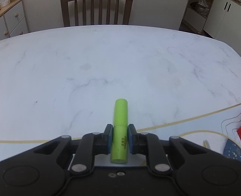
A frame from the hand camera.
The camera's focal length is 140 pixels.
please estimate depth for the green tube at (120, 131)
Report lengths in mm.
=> 152 mm
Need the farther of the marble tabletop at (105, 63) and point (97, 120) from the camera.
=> The marble tabletop at (105, 63)
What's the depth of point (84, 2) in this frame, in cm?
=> 72.4 cm
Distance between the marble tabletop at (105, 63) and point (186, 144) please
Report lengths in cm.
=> 20.6 cm
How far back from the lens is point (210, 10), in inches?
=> 67.4 in
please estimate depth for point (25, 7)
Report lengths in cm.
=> 66.9 cm
